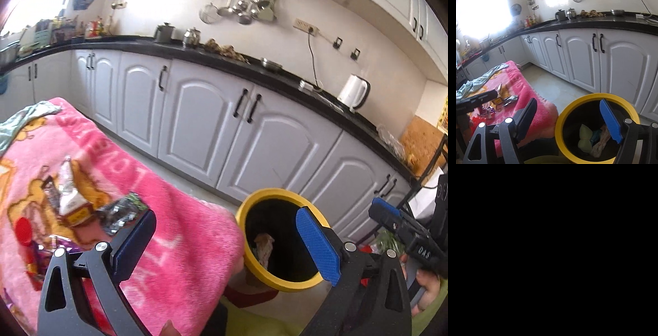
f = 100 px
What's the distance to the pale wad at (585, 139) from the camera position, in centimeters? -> Somewhere near 39.2 cm.
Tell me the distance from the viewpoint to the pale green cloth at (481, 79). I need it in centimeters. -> 68.1 cm, roughly.
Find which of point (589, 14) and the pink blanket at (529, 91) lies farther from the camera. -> point (589, 14)
